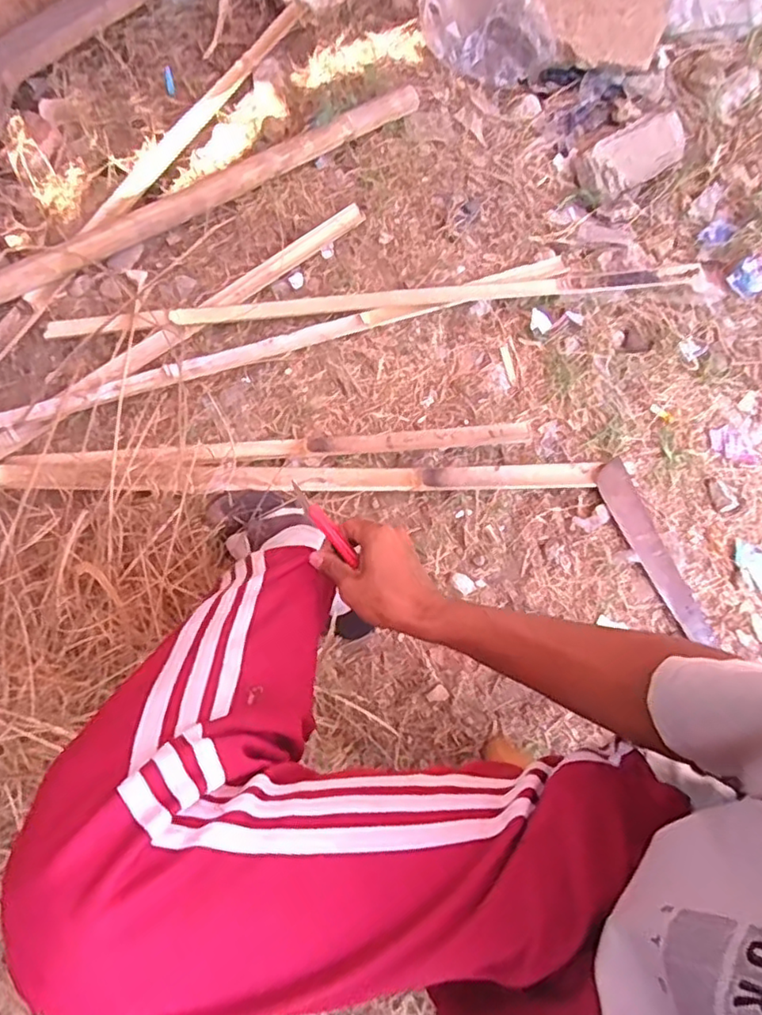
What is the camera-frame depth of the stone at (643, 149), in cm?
102.2
